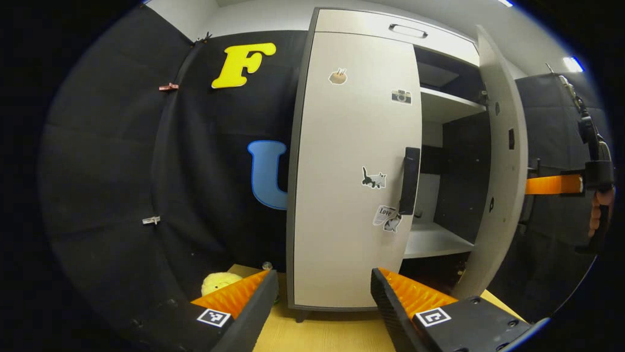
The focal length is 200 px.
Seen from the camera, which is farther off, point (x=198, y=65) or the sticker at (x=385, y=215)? point (x=198, y=65)
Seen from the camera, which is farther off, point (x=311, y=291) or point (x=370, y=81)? point (x=311, y=291)
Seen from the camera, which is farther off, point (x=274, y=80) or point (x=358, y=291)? point (x=274, y=80)
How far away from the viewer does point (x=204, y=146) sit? about 75.7 centimeters
